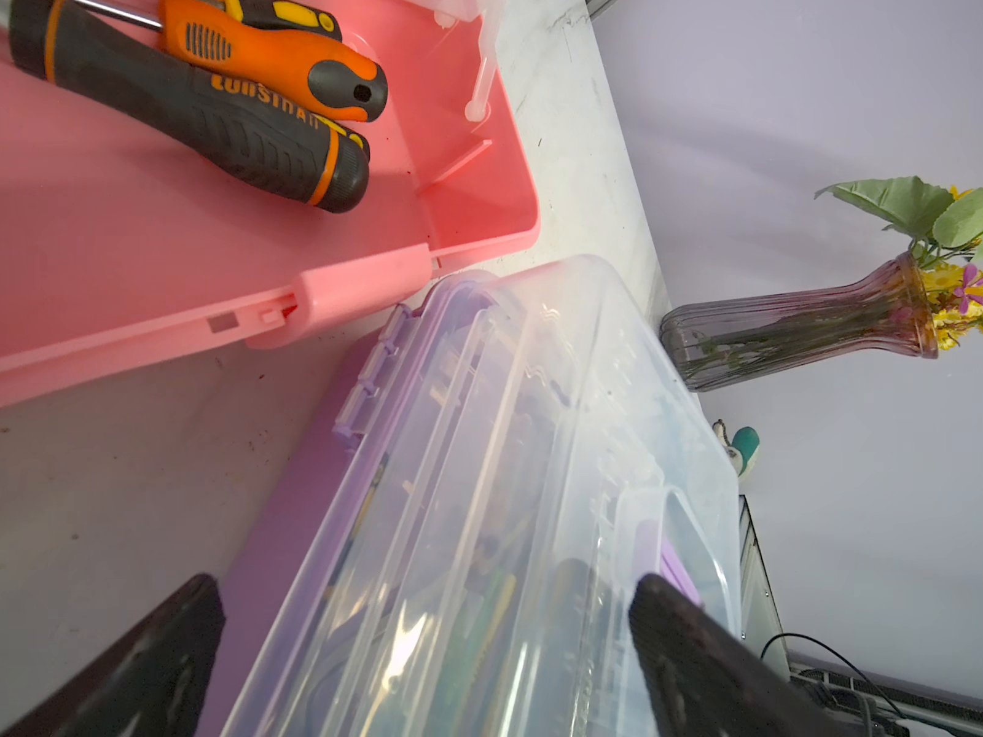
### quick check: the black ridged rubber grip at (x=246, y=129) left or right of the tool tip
I'm going with left.

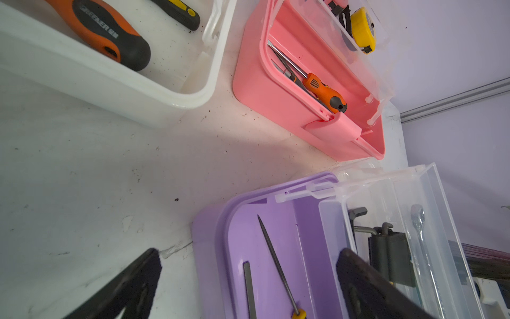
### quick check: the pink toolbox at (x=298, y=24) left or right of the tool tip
I'm going with right.

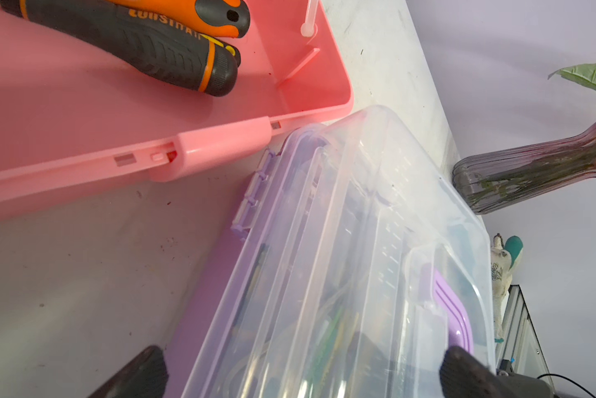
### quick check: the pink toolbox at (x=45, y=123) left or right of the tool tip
I'm going with left.

